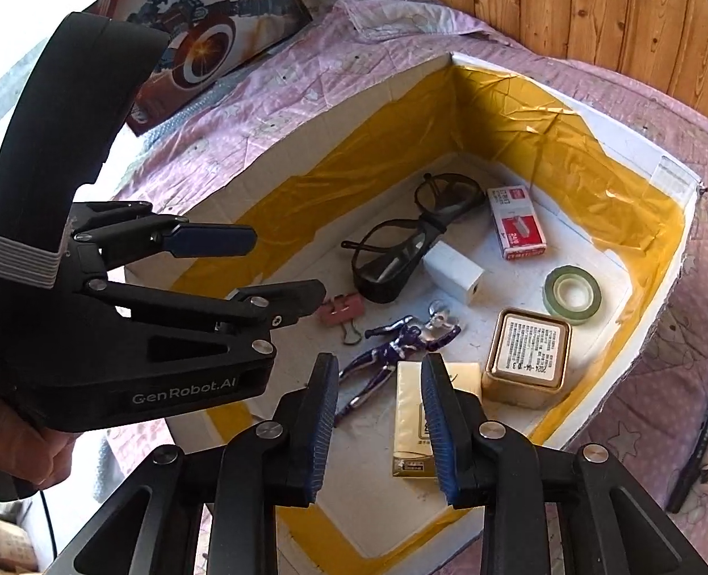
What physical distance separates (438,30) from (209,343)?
66.1 cm

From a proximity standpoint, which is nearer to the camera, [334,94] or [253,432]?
[253,432]

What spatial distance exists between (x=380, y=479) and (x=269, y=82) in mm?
580

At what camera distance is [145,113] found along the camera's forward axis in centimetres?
53.2

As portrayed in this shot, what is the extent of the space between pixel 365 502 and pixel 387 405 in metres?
0.071

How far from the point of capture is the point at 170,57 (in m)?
0.501

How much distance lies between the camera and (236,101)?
499 millimetres

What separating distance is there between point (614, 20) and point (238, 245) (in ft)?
1.940

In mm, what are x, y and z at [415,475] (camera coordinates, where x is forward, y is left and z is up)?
(187, -36, -114)

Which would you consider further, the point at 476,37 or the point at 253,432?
the point at 476,37

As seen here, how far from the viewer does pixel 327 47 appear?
525 mm

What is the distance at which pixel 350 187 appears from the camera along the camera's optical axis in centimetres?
28.0

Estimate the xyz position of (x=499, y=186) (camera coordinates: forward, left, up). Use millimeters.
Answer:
(303, -137, 96)

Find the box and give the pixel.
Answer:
(658, 261)

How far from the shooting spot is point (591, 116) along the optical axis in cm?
17.8

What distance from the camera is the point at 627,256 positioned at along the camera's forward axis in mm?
223

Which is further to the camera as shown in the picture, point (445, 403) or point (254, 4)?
point (254, 4)

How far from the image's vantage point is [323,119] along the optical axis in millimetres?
225
